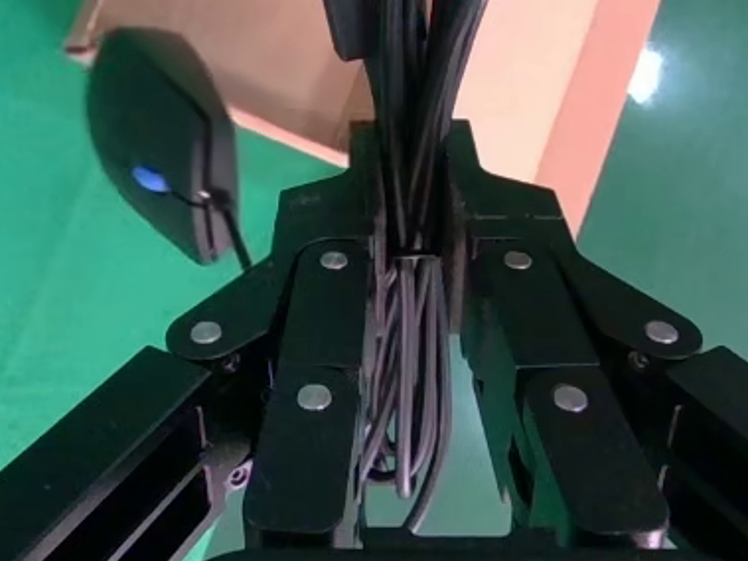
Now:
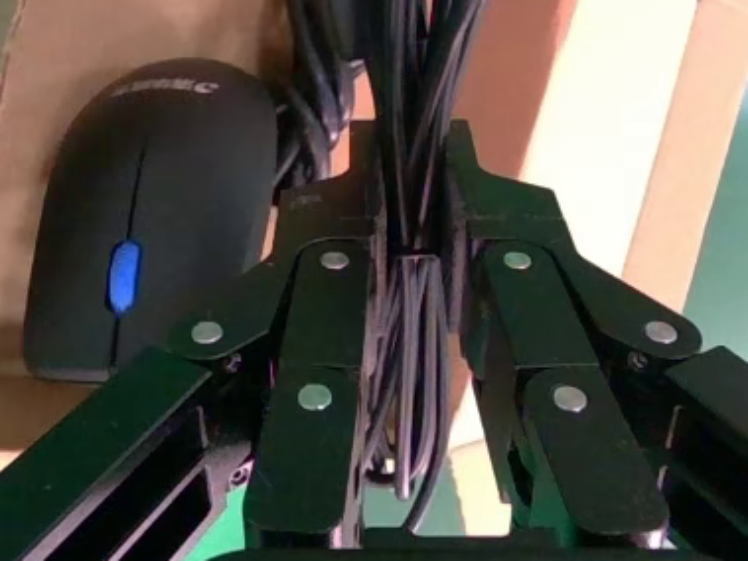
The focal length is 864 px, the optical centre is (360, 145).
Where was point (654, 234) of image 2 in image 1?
[578, 110]
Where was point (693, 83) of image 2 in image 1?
[613, 4]
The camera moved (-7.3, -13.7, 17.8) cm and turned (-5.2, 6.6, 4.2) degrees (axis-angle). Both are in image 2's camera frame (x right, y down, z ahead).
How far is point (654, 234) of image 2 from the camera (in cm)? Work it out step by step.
In image 1: (578, 110)
Lens distortion: small
Corrected for the turn = (578, 110) rotated by (5.2, -6.6, -4.2) degrees = (470, 20)
Parallax in y = 20 - 234 = -214 px
Pixels from centre = 20 - 145 = -125 px
Depth = (focal length · move down - pixels from centre · move ahead) / parallax = (864 · (-13.7) - (-125) · 17.8) / (-214) = (-11836.8 - (-2225)) / (-214) = -9611.8 / (-214) = 44.9 cm
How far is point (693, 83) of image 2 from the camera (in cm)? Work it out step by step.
In image 1: (613, 4)
Lens distortion: small
Corrected for the turn = (613, 4) rotated by (5.2, -6.6, -4.2) degrees = (498, -88)
Parallax in x = 498 - 693 = -195 px
Pixels from centre = 498 - 360 = 138 px
Depth = (focal length · move right - pixels from centre · move ahead) / parallax = (864 · (-7.3) - 138 · 17.8) / (-195) = (-6307.2 - 2456.4) / (-195) = -8763.6 / (-195) = 44.9 cm
